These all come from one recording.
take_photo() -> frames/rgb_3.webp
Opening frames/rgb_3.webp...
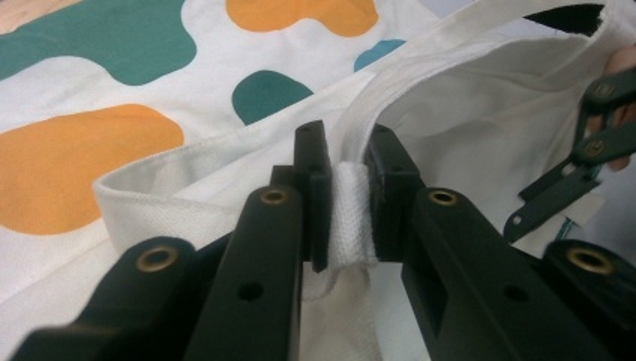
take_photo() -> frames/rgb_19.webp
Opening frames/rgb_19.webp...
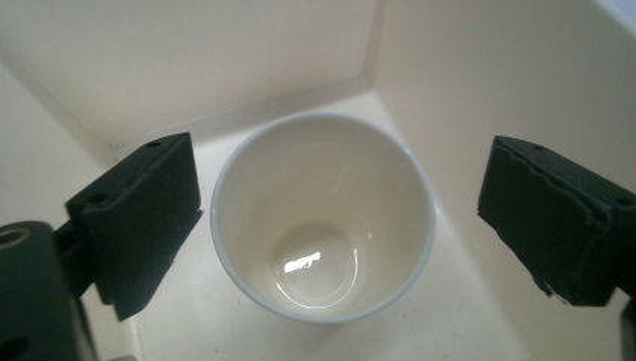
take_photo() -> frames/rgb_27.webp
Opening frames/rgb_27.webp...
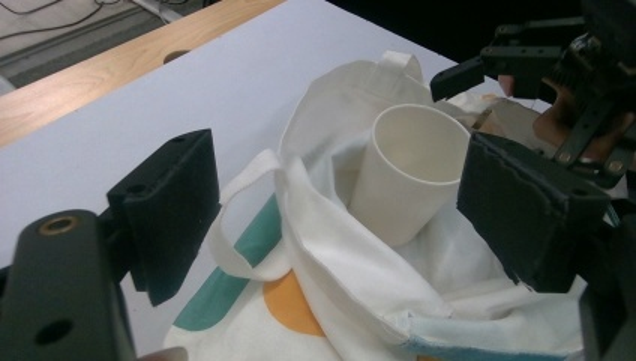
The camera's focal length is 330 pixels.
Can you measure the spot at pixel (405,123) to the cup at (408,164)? 3.6 centimetres.
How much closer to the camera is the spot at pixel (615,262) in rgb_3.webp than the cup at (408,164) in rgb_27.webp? 20.0 centimetres.
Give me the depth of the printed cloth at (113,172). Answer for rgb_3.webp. 16.0 centimetres.
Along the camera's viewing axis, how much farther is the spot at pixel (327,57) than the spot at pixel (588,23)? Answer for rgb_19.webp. 13.3 centimetres.
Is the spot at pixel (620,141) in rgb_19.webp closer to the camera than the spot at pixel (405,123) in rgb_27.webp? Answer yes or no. Yes.
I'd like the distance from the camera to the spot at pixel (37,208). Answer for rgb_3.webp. 15.0 centimetres.
